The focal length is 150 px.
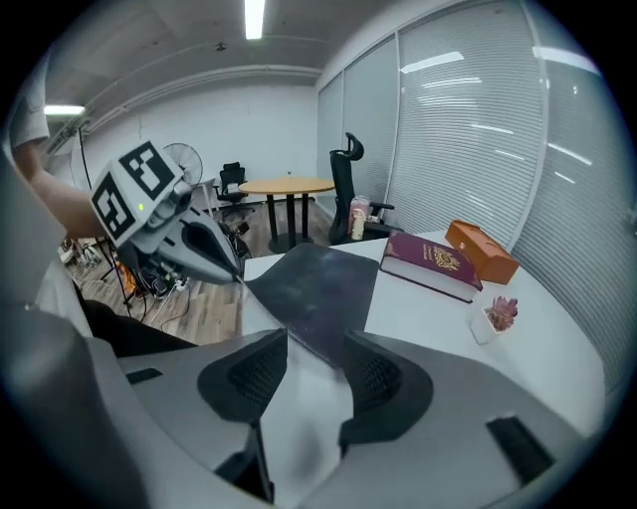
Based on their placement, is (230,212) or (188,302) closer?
(188,302)

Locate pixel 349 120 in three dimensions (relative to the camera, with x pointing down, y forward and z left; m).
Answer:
(-1.786, 1.542, -0.441)

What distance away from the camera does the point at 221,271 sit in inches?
6.74

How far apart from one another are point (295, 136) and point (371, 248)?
3248 millimetres

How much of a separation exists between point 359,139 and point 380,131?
38.3 centimetres

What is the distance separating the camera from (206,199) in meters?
2.33

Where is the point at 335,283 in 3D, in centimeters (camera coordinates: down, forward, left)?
(5.1, 27.4, -3.7)

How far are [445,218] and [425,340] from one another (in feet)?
3.51

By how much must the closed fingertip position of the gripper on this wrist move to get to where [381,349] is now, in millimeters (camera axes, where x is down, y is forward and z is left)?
(-6, -41, -40)

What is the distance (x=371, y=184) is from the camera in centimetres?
152.6

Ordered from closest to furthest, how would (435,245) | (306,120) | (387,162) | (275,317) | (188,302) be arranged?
1. (275,317)
2. (435,245)
3. (188,302)
4. (387,162)
5. (306,120)

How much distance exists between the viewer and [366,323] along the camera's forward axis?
209 mm

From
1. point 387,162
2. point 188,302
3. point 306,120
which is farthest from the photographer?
point 306,120

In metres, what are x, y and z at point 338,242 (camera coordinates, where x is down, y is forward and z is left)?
(-0.104, 1.051, -0.161)

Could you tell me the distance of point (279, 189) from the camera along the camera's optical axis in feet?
3.67

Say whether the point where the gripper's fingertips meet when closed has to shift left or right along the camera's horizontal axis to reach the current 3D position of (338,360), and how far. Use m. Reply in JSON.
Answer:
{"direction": "right", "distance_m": 0.035}

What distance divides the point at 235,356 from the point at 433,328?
0.27 meters

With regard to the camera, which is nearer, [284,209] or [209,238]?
[209,238]

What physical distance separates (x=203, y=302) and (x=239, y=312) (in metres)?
0.37

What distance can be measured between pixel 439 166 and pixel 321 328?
1.26 meters

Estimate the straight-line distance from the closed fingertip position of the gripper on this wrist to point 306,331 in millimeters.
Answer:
103

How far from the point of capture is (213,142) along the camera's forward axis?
2.11 metres

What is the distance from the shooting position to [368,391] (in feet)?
0.21

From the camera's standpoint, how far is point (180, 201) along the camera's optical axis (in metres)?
0.13

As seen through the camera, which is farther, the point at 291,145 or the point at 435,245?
the point at 291,145

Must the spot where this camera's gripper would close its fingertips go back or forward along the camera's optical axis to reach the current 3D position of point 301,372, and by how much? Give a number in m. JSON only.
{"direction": "forward", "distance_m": 0.046}

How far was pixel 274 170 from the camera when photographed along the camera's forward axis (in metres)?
2.78
